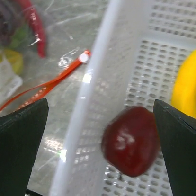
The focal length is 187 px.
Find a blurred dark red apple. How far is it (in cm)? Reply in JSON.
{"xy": [131, 140], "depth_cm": 21.4}
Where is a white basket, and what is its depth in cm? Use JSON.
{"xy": [93, 77], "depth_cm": 20.6}
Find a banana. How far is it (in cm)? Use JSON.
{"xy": [190, 80], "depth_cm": 25.7}
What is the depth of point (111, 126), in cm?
23.1
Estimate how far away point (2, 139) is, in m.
0.087
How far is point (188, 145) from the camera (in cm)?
8.7
